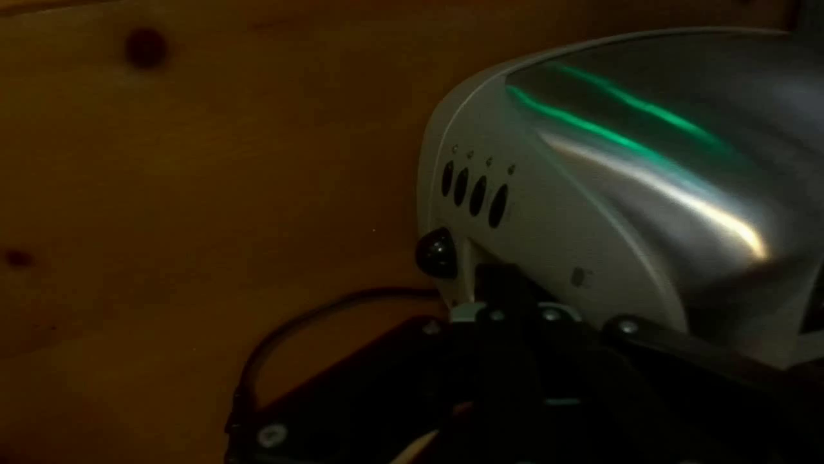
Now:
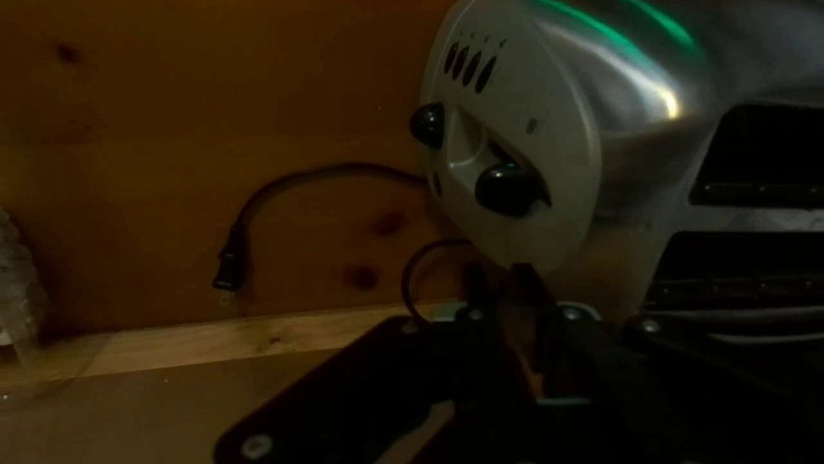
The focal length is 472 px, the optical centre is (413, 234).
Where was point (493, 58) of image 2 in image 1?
[503, 186]
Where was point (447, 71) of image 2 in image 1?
[446, 194]
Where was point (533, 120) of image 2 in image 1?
[578, 269]
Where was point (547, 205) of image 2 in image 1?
hidden
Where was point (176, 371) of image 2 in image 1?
out of view
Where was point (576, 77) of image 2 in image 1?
[622, 215]
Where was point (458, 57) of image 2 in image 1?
[457, 180]
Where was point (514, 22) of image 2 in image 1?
[519, 143]
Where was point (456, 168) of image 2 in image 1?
hidden
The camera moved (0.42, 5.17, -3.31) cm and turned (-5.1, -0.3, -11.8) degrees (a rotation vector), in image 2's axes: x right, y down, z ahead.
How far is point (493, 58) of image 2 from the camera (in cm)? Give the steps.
Match in image 1: (503, 186)
Lens distortion: small
Corrected for the turn = (503, 186) rotated by (5.1, 0.3, 11.8) degrees = (519, 163)
Disparity in y = 163 − 58 = 105 px
Pixels from centre = 163 − 234 = -71 px
Depth = (focal length × move down − pixels from centre × move ahead) / disparity = (472 × 5.17 − (-71) × (-3.31)) / 105 = (2440.24 − 235.01) / 105 = 2205.23 / 105 = 21.0 cm
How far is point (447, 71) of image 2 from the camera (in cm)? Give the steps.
Match in image 1: (446, 194)
Lens distortion: small
Corrected for the turn = (446, 194) rotated by (5.1, 0.3, 11.8) degrees = (461, 160)
Disparity in y = 160 − 71 = 89 px
Pixels from centre = 160 − 234 = -74 px
Depth = (focal length × move down − pixels from centre × move ahead) / disparity = (472 × 5.17 − (-74) × (-3.31)) / 89 = (2440.24 − 244.94) / 89 = 2195.3 / 89 = 24.7 cm
